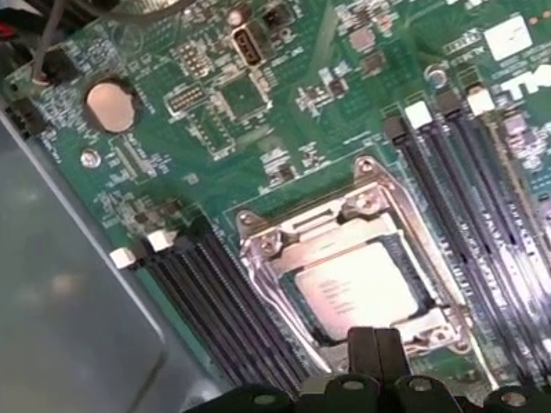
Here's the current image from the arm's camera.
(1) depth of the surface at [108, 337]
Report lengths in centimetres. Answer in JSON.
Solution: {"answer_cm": 23.5}
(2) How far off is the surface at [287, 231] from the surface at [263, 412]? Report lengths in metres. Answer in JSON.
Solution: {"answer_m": 0.129}
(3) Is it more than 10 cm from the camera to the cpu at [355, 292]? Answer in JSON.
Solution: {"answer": true}
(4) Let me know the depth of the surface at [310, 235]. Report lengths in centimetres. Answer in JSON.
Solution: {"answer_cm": 22.4}
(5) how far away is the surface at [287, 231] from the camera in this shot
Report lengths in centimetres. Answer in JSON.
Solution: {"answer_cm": 22.6}
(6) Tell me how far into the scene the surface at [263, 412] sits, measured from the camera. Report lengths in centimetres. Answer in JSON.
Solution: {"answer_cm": 9.9}
